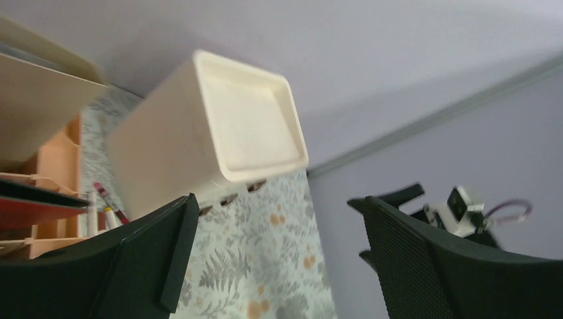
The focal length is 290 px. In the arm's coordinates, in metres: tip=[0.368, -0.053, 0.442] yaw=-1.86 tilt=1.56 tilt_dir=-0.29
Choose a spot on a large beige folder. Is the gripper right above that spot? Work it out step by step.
Large beige folder: at (46, 94)
Spot straight below the gripper: (15, 313)
Offset right in the picture ≈ -0.109 m, ignoring height (the point only appears right of the landing spot because of the viewpoint)
Offset up in the picture ≈ 0.113 m
Picture right, in the arm's axes = (cos(yaw), sin(yaw)) = (cos(-1.86), sin(-1.86)) = (-0.285, -0.958)
Picture up, in the arm's axes = (-sin(yaw), cos(yaw)) = (0.958, -0.285)
Move = offset right × picture right + offset up × picture up = -0.109 × (-0.285, -0.958) + 0.113 × (0.958, -0.285) = (0.139, 0.072) m
Goal = tip + move = (0.368, -0.053) + (0.139, 0.072) = (0.507, 0.019) m
Distance to move = √(0.139² + 0.072²) = 0.157 m
Lined up (within 0.02 m)? 0.157 ≥ 0.02, so no
